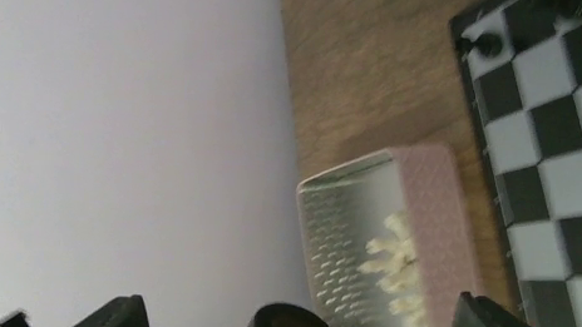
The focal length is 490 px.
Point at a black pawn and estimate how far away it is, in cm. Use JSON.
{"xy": [488, 44], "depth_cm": 29.5}
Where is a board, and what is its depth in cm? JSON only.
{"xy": [577, 57], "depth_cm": 25.0}
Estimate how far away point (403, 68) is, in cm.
40.8
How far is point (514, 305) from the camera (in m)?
0.297
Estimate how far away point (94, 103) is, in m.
0.592
